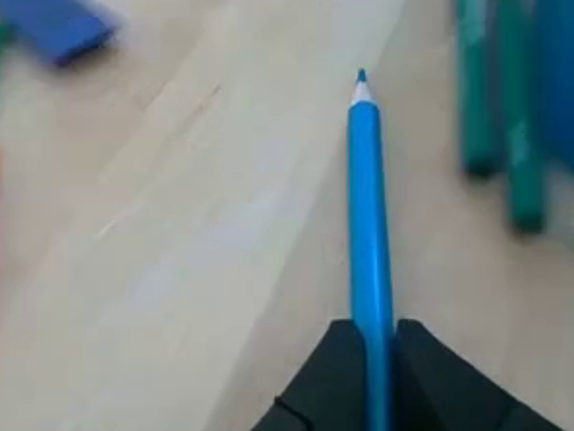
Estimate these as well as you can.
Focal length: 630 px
quick check: pixel x=200, y=373 or pixel x=37, y=55 closer to cam?
Pixel x=200, y=373
In this image, which is closer: pixel x=167, y=414 or pixel x=26, y=140?
Pixel x=167, y=414
Guess how far pixel x=509, y=118 is from the lens. Use m.
0.120 m
Straight-line distance, pixel x=200, y=373 to pixel x=80, y=43? Use m.
0.084 m
How far apart are pixel x=213, y=331 and pixel x=37, y=55 in real space, point to point? Use m.
0.083 m
How far into the scene is pixel x=213, y=331, counting from the camera? Use m.
0.101 m
From where this photo was taken, how far away is pixel x=80, y=43? Use m.
0.143 m
